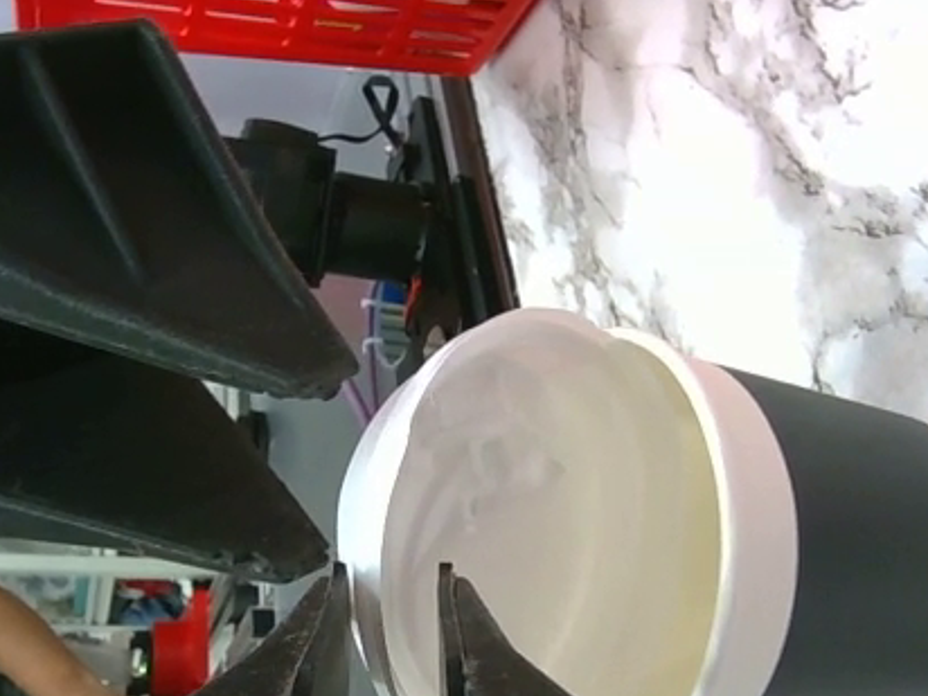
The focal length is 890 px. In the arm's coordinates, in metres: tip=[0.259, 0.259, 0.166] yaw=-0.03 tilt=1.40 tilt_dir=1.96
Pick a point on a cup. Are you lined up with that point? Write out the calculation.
Cup: pixel (737, 557)
Going straight down, the gripper lands at: (665, 605)
Offset right in the picture ≈ 0.028 m
Offset up in the picture ≈ 0.005 m
Picture right, in the arm's axes = (cos(yaw), sin(yaw)) = (cos(-0.03), sin(-0.03)) = (1.000, -0.030)
Picture up, in the arm's axes = (-sin(yaw), cos(yaw)) = (0.030, 1.000)
Move = offset right * picture right + offset up * picture up = 0.028 * (1.000, -0.030) + 0.005 * (0.030, 1.000) = (0.028, 0.004) m
Target = tip + move = (0.259, 0.259) + (0.028, 0.004) = (0.287, 0.263) m
Distance to move = sqrt(0.028^2 + 0.004^2) = 0.028 m
Lined up (within 0.02 m)? 0.028 >= 0.02, so no
